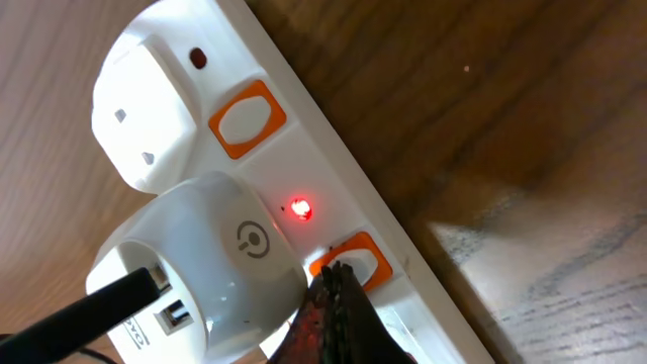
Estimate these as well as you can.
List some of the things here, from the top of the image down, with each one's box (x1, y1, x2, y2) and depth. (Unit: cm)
1. white power strip: [92, 0, 492, 363]; 10.0 cm
2. white usb charger: [86, 172, 306, 363]; 7.2 cm
3. black usb cable: [0, 268, 160, 364]; 6.2 cm

